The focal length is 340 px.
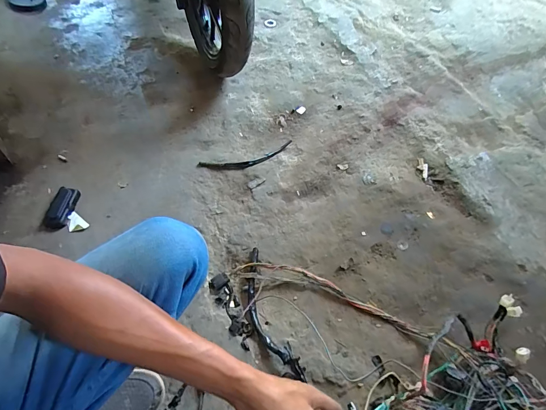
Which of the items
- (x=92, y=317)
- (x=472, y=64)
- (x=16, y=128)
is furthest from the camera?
(x=472, y=64)

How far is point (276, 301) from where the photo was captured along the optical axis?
2.479ft

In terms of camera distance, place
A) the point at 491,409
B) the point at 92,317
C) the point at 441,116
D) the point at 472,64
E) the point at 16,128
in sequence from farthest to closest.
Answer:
the point at 472,64 → the point at 441,116 → the point at 16,128 → the point at 491,409 → the point at 92,317

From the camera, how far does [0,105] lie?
0.995 meters

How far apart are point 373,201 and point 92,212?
28.26 inches

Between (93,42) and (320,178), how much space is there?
3.073 ft

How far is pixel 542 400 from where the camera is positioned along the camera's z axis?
66.0 cm

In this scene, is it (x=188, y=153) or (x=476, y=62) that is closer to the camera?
(x=188, y=153)

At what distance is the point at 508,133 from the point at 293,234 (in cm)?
78.4

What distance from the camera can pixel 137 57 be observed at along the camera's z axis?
1134 mm

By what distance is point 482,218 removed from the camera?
0.904 m

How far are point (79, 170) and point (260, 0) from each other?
1.000 m

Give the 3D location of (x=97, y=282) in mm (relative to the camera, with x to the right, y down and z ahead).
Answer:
(-183, 80, 341)

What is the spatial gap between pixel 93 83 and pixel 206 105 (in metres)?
0.372

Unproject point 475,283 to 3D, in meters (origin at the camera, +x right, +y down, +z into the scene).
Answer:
(0.470, 0.183, 0.815)

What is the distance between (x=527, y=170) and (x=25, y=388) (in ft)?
3.979

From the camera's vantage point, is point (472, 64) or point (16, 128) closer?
point (16, 128)

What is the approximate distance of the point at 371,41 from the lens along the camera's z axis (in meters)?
1.281

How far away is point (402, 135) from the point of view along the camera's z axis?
105.4 centimetres

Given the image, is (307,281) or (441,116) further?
(441,116)

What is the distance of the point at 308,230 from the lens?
853mm

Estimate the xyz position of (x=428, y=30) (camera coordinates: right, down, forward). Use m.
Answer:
(0.611, -0.687, 1.374)

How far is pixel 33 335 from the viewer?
37.8 cm
